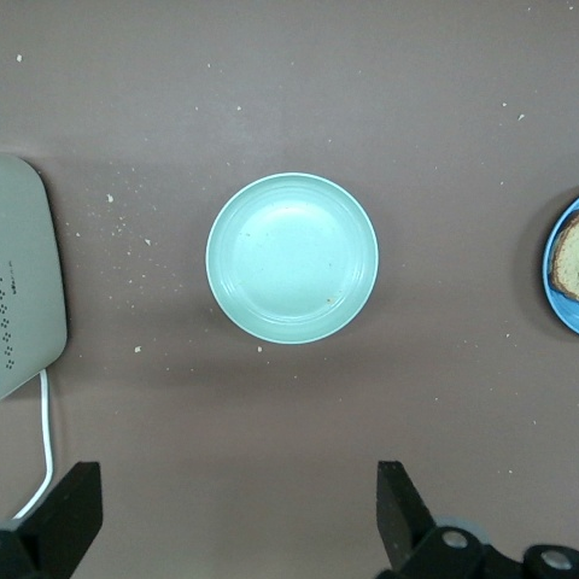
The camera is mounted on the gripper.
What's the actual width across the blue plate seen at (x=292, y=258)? 0.198 m
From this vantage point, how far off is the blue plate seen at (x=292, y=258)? 0.556 m
